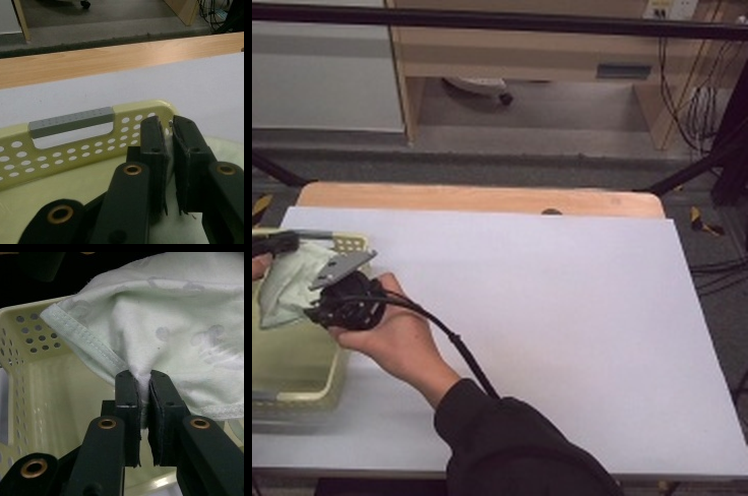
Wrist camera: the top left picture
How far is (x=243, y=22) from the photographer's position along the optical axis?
1359mm

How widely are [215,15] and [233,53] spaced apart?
1492mm

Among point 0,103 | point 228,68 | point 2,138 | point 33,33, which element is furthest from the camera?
point 33,33

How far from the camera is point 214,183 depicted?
64 mm

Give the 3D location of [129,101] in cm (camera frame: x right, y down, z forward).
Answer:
(1.3, -3.3, 34.5)

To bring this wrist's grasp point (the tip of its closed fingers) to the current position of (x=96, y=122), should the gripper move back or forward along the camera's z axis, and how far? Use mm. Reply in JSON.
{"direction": "forward", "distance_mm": 112}

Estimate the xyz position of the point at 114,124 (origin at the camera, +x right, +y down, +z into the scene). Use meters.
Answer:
(-0.008, 0.003, 0.237)

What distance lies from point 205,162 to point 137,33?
5.192ft

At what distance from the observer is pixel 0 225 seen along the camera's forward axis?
0.23 m

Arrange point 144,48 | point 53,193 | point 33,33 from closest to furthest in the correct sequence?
1. point 53,193
2. point 144,48
3. point 33,33

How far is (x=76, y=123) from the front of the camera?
21.6 centimetres

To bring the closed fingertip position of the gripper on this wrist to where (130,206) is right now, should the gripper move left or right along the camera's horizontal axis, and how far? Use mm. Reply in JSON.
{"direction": "left", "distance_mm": 19}

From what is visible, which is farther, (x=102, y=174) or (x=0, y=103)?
(x=0, y=103)

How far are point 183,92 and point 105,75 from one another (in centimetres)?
13.5

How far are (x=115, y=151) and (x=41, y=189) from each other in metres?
0.09

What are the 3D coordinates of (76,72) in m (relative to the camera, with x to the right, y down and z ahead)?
(-0.079, -0.087, 0.400)

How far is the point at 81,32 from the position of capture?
1462 mm

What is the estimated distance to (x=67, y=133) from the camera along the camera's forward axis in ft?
0.99

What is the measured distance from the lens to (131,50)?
1.493 feet

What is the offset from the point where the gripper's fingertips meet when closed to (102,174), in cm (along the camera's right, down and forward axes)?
(-4.4, 5.5, 15.7)

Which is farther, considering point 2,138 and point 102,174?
point 102,174

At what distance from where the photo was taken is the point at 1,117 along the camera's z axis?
307 millimetres

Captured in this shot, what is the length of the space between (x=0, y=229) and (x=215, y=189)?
0.23 meters

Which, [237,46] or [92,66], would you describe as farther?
[237,46]

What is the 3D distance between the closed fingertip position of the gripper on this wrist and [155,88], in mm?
264

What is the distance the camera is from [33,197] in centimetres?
24.7

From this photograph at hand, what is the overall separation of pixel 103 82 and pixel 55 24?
131.3 cm
